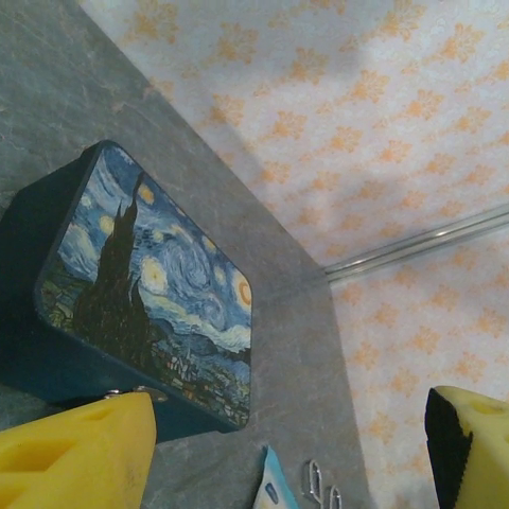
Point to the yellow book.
I'd need a view that shows the yellow book, and this one doesn't.

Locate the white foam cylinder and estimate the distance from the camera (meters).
This image doesn't seem to have a white foam cylinder in it.

